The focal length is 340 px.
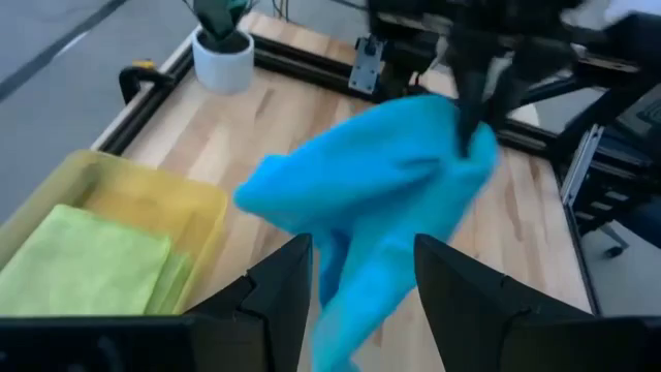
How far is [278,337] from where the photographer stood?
0.066 m

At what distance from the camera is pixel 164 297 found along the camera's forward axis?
334 millimetres

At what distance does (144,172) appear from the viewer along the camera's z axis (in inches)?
15.70

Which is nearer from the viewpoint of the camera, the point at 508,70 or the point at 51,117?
the point at 508,70

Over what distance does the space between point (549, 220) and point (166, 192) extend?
2.021 feet

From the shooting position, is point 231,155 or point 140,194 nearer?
point 140,194

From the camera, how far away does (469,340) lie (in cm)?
7.1

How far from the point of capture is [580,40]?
19.9cm

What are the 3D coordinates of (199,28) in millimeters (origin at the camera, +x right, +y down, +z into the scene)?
(-215, -260, 536)

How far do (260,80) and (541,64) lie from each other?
516mm

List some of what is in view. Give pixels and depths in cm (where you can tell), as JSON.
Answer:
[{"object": "towel", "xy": [381, 186]}, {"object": "yellow bin", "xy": [154, 191], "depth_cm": 42.4}]

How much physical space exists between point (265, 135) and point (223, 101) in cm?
10.2

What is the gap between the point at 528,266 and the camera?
0.517 metres

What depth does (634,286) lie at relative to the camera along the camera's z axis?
1.620m

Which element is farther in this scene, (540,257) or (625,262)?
(625,262)

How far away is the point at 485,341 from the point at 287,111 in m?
0.565

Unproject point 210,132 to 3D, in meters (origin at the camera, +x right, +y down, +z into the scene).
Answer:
(-0.194, -0.089, 0.526)

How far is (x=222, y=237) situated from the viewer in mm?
434
